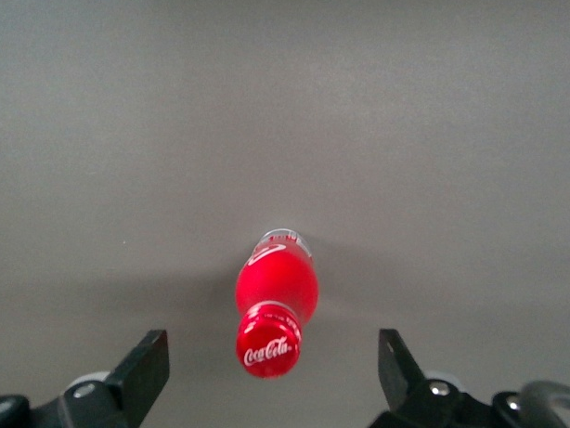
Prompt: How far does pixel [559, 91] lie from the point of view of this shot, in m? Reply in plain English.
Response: Pixel [559, 91] sits 0.315 m from the camera.

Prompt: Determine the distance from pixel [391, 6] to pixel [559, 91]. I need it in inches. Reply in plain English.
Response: The actual distance between pixel [391, 6] and pixel [559, 91] is close to 6.7 in.

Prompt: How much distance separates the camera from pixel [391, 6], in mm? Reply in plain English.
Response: Pixel [391, 6] appears at a camera distance of 311 mm.

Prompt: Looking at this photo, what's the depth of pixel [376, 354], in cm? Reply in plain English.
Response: Pixel [376, 354] lies at roughly 33.5 cm from the camera.

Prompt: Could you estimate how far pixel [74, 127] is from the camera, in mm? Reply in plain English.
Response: Measured from the camera, pixel [74, 127] is 321 mm away.

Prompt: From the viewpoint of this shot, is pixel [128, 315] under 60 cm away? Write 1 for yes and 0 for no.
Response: 1

